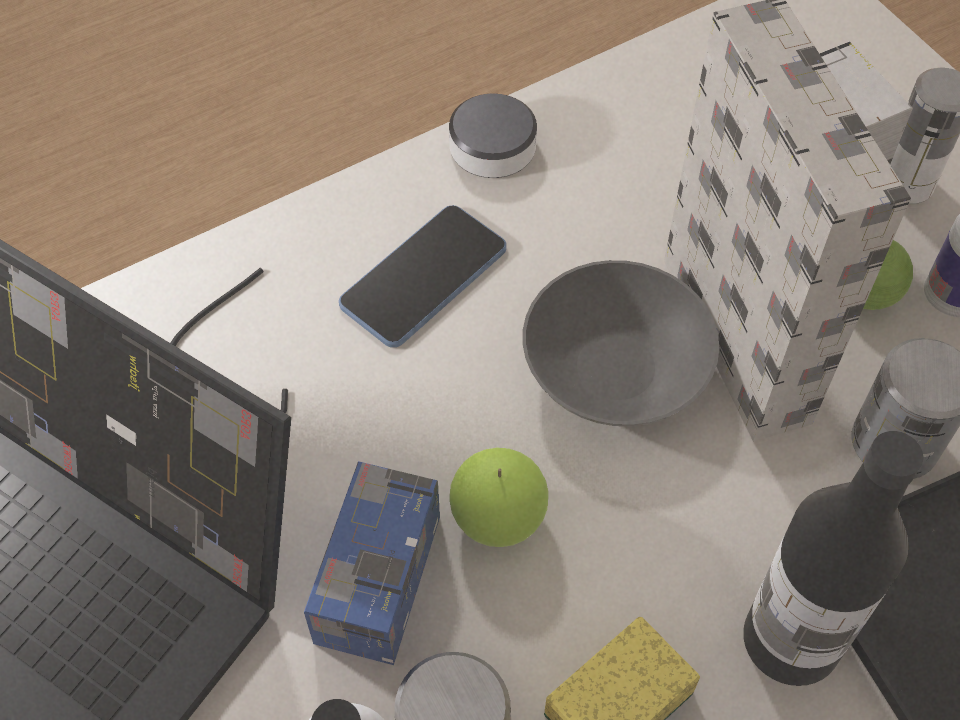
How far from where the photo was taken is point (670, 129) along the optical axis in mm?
1297

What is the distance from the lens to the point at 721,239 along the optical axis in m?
1.06

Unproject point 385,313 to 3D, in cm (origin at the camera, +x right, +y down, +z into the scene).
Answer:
(-8.4, -4.2, 116.8)

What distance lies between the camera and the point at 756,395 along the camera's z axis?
1.07 meters

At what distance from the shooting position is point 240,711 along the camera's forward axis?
0.98 metres

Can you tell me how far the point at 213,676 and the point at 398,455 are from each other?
0.775 feet

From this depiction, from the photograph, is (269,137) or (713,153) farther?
(269,137)

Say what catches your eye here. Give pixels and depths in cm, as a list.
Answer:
- phone [422,276]: 119.0 cm

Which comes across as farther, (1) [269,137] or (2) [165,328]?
(1) [269,137]

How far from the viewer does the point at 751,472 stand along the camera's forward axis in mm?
1092

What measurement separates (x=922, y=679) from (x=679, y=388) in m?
0.30

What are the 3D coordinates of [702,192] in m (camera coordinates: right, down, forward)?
(0.182, -0.137, 1.071)

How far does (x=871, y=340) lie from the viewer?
116.3 centimetres

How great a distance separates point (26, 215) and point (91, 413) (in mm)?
1196

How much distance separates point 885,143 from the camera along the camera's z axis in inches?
44.17

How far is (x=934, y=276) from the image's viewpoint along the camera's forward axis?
1165 millimetres

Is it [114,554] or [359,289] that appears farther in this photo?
[359,289]

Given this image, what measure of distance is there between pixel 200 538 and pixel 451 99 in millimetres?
1351
